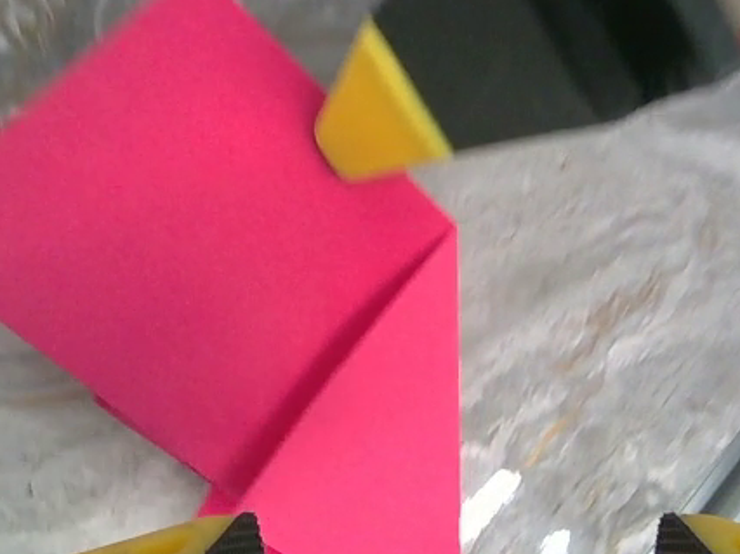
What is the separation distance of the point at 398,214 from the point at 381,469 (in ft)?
0.229

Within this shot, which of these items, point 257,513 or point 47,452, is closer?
point 257,513

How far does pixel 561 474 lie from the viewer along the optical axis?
0.843 ft

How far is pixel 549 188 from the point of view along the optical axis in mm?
289

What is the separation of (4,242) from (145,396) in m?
0.045

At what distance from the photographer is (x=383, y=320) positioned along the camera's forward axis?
18.2 cm

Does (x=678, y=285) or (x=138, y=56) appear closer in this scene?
(x=138, y=56)

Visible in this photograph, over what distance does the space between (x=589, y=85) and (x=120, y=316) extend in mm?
120

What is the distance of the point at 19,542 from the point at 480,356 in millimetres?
156

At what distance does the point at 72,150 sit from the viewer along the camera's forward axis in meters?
0.164

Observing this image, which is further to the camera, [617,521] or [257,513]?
[617,521]

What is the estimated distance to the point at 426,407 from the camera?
0.188m

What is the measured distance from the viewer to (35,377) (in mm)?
203

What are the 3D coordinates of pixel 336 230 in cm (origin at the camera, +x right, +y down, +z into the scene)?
(-0.9, -1.2, 18.6)

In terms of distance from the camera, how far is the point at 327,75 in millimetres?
262

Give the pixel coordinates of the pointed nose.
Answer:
[389, 452]

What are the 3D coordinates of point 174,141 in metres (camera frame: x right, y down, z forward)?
(-0.047, -0.033, 0.172)

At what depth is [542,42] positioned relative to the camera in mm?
147
